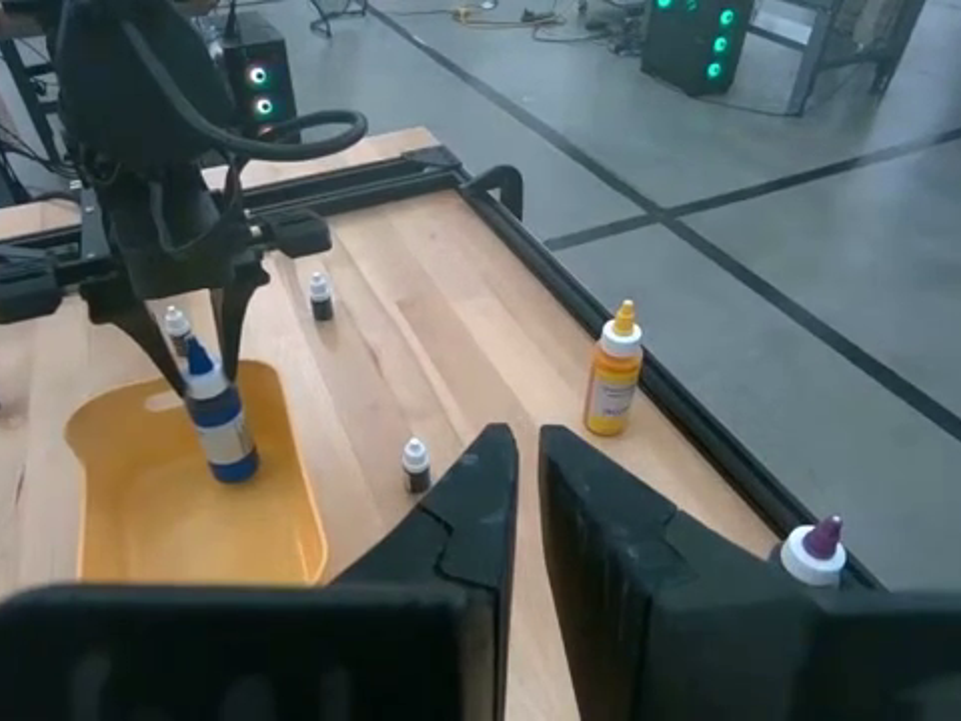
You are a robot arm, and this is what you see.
**Which direction, left or right, must x grow across the image so that the yellow bottle near (615, 359) gets a larger x than the small bottle near (215, 409)?**
right

**During a left-to-right gripper sweep in the camera's view, is the yellow bottle near (615, 359) reached before or after the gripper's present spot?**
after

**With x growing to the right, is centre_x minus the small bottle near (215, 409)'s x greater than zero?**
yes

